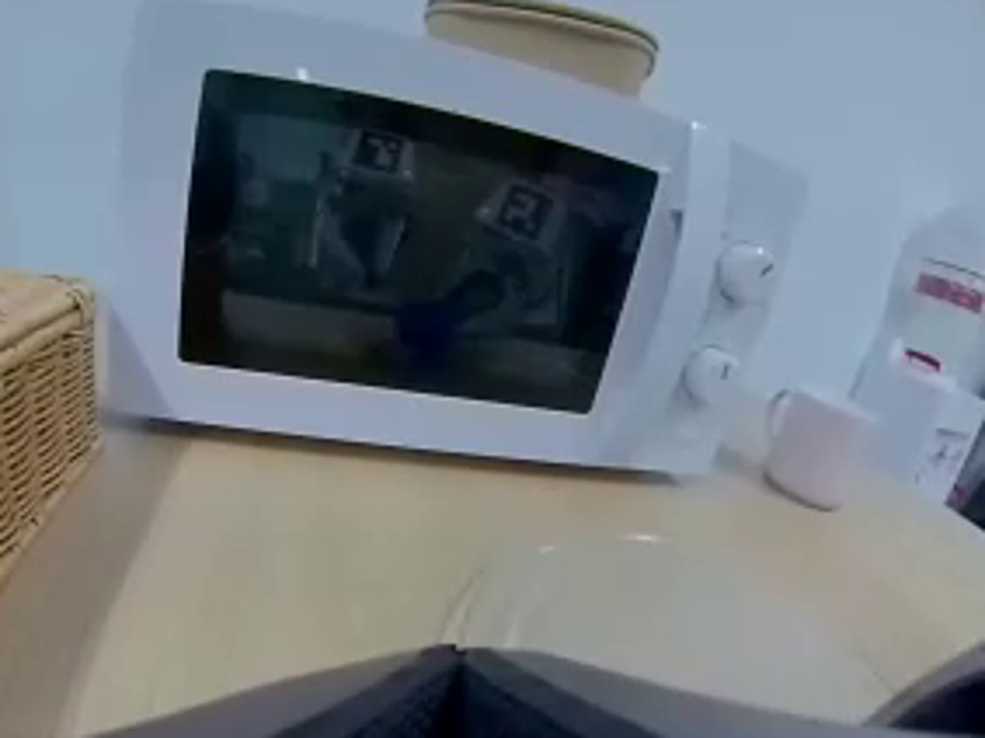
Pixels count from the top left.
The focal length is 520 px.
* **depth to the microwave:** 12 inches
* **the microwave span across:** 10 inches
